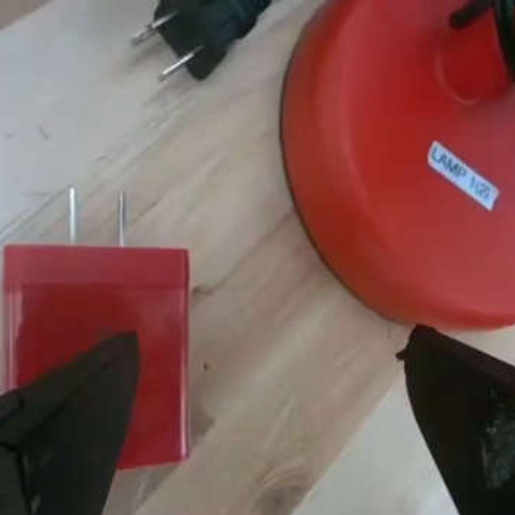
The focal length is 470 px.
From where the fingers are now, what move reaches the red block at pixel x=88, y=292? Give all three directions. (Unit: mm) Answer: left by 46 mm, up by 9 mm, forward by 12 mm
